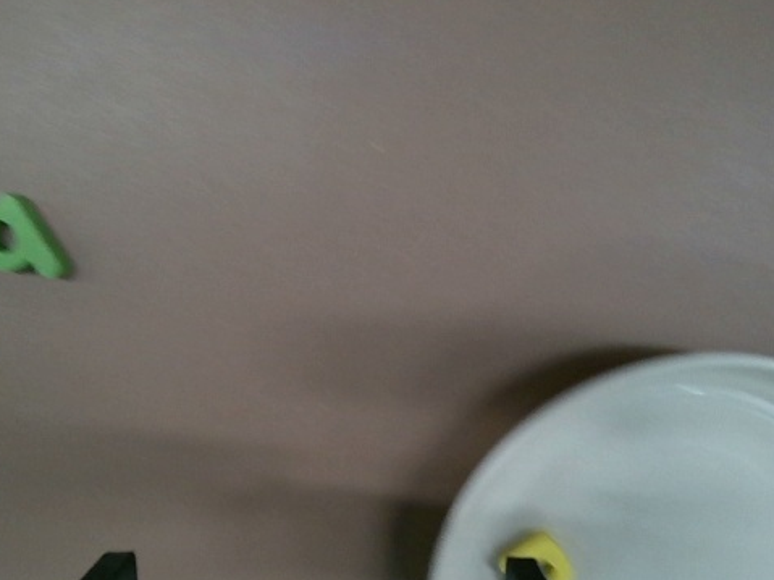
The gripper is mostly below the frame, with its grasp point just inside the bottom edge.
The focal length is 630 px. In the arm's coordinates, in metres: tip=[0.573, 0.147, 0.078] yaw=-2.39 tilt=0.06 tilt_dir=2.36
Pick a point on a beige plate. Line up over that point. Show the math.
Beige plate: at (719, 485)
Going straight down, the gripper lands at: (337, 458)
Offset right in the picture ≈ 0.151 m
Offset up in the picture ≈ -0.011 m
Picture right, in the arm's axes = (cos(yaw), sin(yaw)) = (cos(-2.39), sin(-2.39)) = (-0.731, -0.683)
Picture up, in the arm's axes = (-sin(yaw), cos(yaw)) = (0.683, -0.731)
Move = offset right * picture right + offset up * picture up = 0.151 * (-0.731, -0.683) + (-0.011) * (0.683, -0.731) = (-0.118, -0.095) m
New position = tip + move = (0.573, 0.147) + (-0.118, -0.095) = (0.455, 0.052) m
Distance to move = sqrt((-0.118)^2 + (-0.095)^2) = 0.151 m
Lined up to begin with (within 0.02 m)? 0.151 >= 0.02, so no
